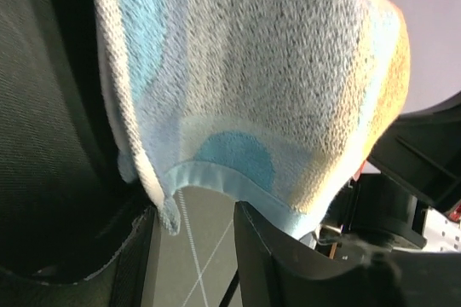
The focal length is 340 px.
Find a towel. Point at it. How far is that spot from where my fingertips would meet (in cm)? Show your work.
Where the fingertips would meet: pixel (196, 206), depth ≈ 14.9 cm
Towel: pixel (256, 73), depth ≈ 12.1 cm
Ahead = object depth - fingertip depth = 12.1 - 14.9 = -2.8 cm
Right of the fingertips ≈ 2.2 cm
Down from the fingertips ≈ -5.1 cm
Total distance = √(ahead² + right² + down²) = √((-2.8)² + 2.2² + (-5.1)²) = 6.2 cm
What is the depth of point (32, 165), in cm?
9.4
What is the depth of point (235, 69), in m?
0.121
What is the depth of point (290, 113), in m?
0.126
